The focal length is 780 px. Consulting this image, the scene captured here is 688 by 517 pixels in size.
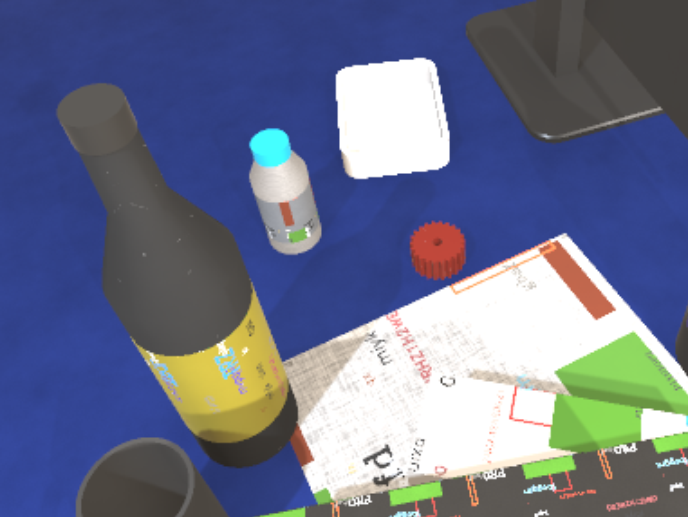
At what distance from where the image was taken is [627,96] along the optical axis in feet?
2.443

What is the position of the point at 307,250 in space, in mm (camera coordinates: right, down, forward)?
(-30, -7, 689)

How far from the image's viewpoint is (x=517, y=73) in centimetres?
78.9

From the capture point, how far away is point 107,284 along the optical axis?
0.433m

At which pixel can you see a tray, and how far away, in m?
(390, 118), 0.780 m

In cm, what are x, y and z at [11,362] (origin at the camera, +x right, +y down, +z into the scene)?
(-26.4, 8.3, 65.8)

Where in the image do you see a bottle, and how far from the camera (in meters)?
[181,290], 0.420 meters

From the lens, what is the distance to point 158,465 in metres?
0.493

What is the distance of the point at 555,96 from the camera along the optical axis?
2.488ft

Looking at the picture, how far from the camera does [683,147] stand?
70.5cm

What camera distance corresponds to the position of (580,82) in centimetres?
76.7

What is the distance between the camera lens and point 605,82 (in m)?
0.762
